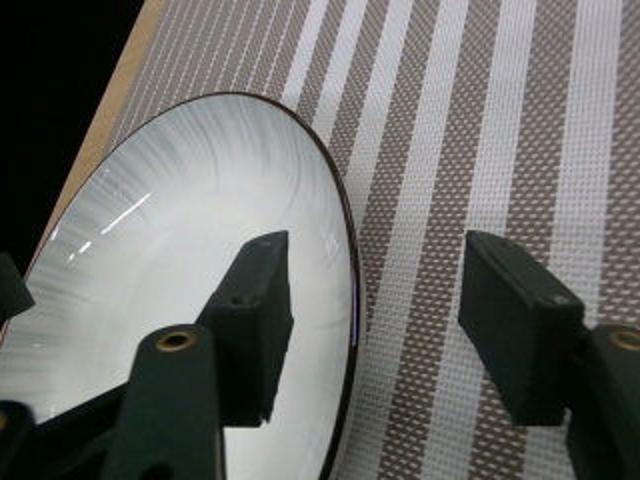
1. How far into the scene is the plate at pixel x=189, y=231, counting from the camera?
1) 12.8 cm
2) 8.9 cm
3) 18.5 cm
3
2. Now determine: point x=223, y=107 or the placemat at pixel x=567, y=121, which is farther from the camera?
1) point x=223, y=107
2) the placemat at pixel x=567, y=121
1
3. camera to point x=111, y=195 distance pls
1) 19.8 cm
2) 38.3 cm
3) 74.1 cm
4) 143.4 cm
1
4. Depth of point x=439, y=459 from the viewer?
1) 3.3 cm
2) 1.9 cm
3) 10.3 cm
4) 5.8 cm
3
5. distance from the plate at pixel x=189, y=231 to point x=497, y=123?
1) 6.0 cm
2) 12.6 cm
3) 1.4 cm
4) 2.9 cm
2
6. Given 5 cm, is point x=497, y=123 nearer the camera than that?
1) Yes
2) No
2
